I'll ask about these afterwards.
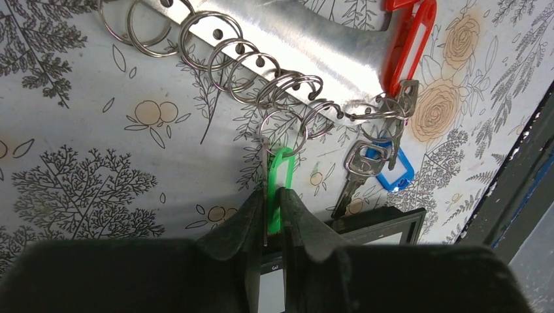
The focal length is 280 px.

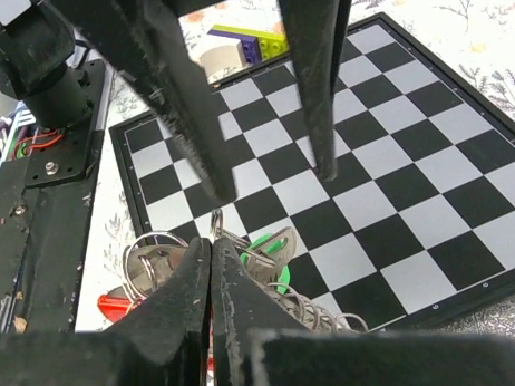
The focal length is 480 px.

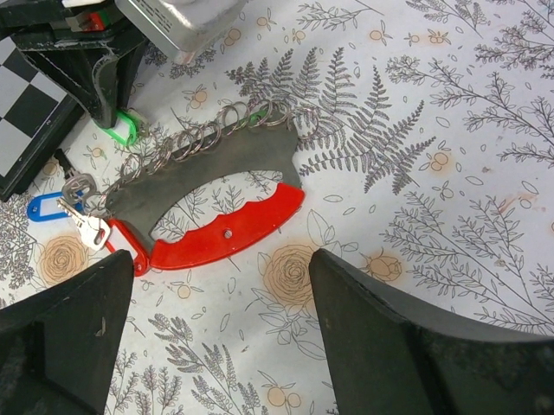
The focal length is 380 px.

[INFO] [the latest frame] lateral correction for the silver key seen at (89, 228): left: 9.9 cm
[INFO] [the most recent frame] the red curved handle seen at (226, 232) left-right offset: right: 0.3 cm
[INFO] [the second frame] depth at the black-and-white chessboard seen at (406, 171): 37.9 cm
